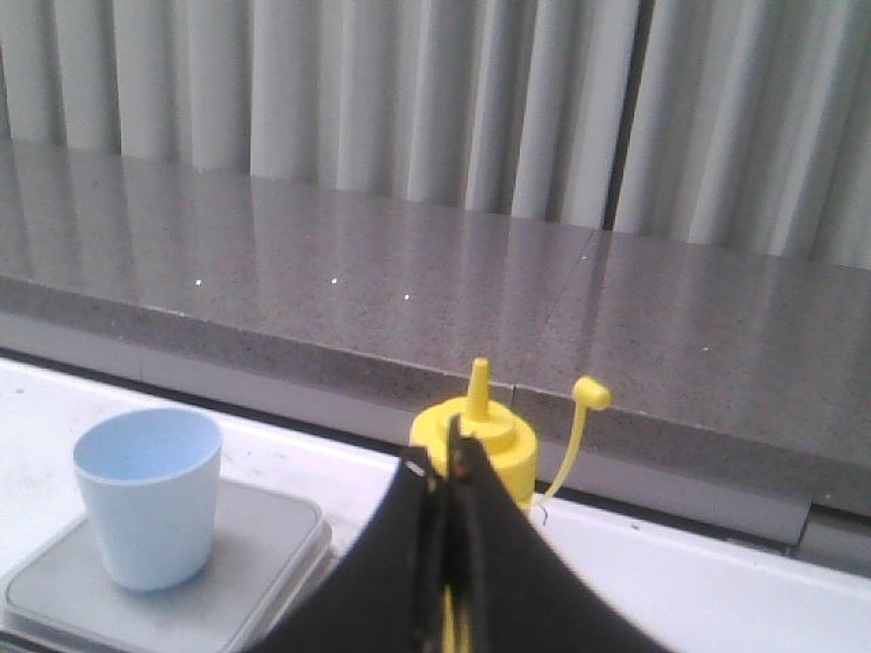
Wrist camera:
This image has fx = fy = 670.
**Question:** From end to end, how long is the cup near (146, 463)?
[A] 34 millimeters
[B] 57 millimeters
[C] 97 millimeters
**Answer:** [C]

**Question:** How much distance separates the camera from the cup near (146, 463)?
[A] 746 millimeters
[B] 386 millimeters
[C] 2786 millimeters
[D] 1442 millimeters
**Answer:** [B]

